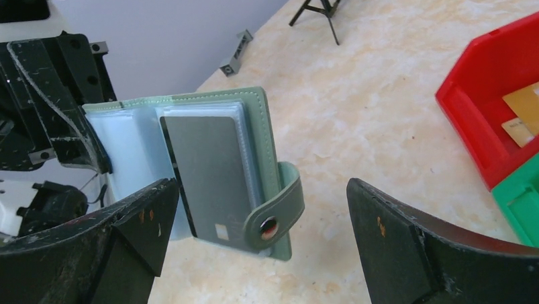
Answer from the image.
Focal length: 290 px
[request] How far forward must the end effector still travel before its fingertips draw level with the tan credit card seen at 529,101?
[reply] 12.2 cm.
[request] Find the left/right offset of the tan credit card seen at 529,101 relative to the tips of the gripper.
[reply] Right: 24.8 cm.
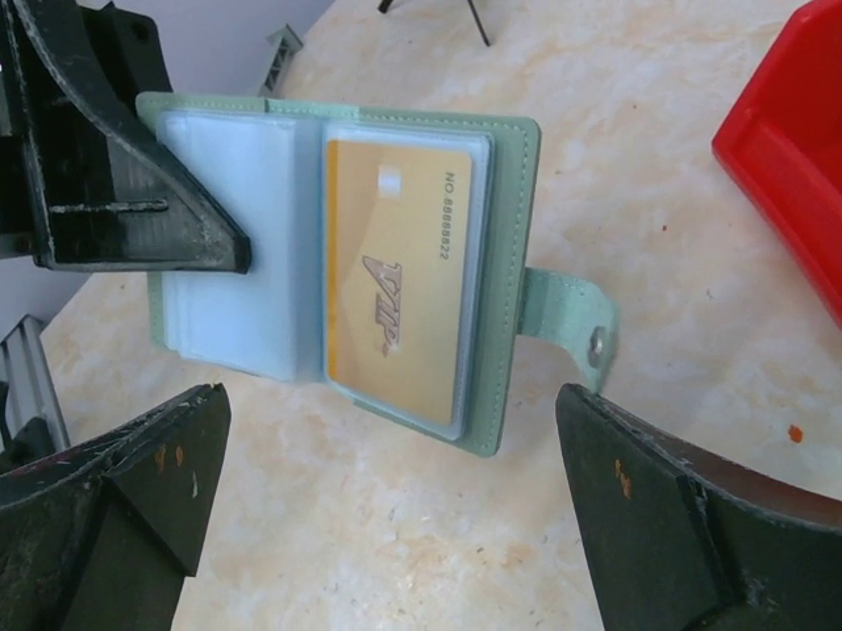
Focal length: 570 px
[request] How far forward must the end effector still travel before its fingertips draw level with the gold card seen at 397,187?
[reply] 5.6 cm.
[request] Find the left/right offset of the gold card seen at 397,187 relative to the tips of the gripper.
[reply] Right: 0.2 cm.
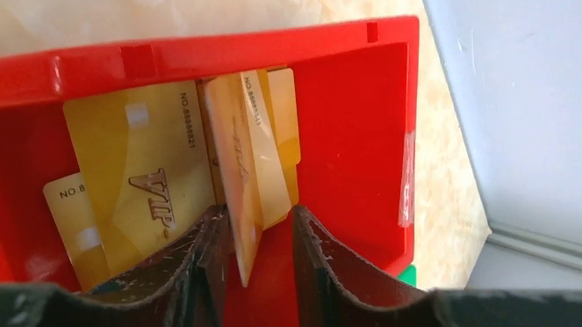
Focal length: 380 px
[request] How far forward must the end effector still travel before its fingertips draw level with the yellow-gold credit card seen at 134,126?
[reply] 2.9 cm.
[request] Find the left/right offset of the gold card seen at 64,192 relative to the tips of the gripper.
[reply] Left: 7.4 cm.
